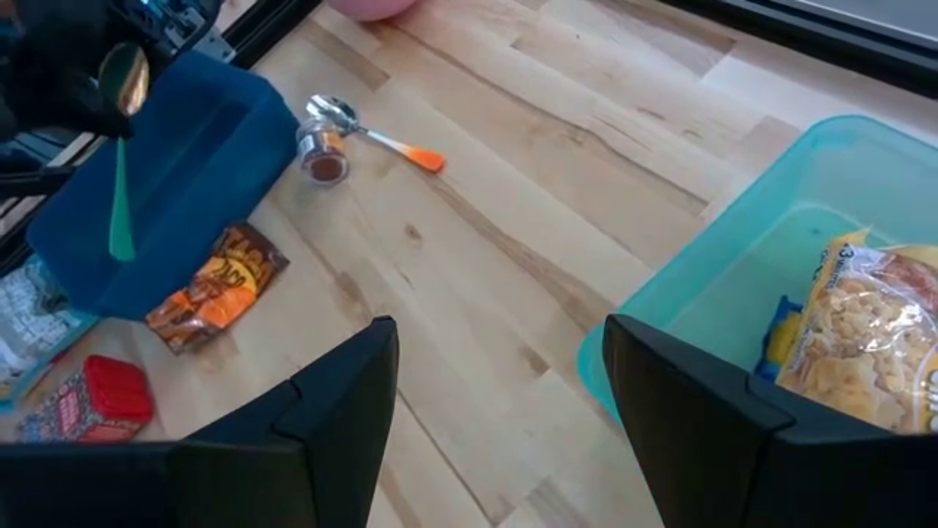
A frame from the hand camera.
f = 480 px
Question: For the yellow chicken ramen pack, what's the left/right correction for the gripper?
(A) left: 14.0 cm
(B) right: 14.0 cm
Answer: (B)

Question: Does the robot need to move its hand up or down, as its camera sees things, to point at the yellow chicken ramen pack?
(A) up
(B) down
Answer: (B)

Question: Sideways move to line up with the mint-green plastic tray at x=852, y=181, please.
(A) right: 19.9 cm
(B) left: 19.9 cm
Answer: (A)

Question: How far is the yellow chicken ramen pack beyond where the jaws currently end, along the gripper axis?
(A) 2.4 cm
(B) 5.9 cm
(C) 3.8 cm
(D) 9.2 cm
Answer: (B)

